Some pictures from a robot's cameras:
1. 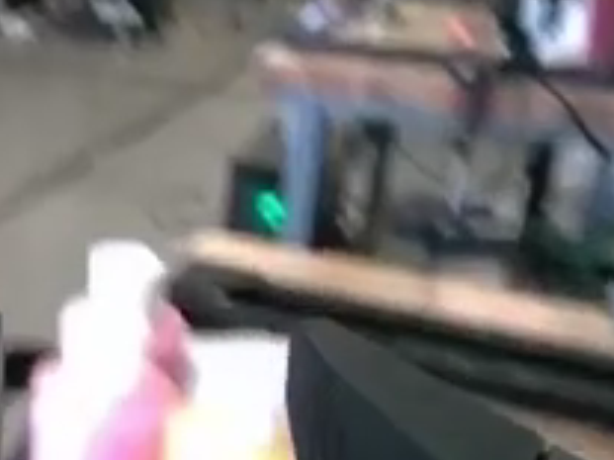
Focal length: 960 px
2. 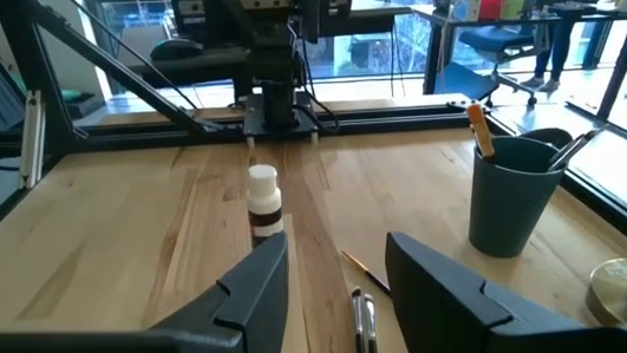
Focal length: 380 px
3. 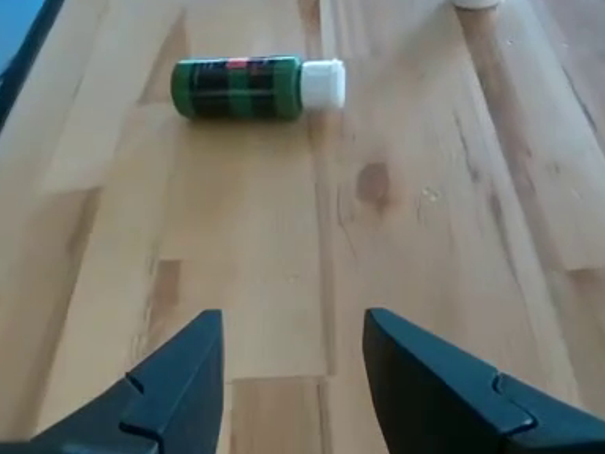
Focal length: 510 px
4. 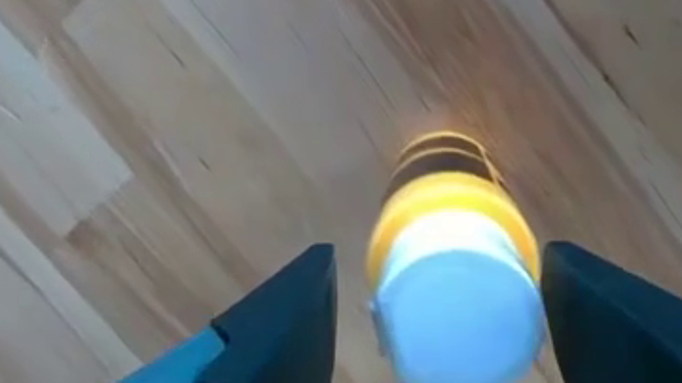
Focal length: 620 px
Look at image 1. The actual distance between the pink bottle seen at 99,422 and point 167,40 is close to 545 cm.
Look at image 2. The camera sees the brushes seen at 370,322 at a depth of 32 cm.
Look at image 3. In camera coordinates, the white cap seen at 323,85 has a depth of 28 cm.
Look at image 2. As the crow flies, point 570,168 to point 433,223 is 24 cm.
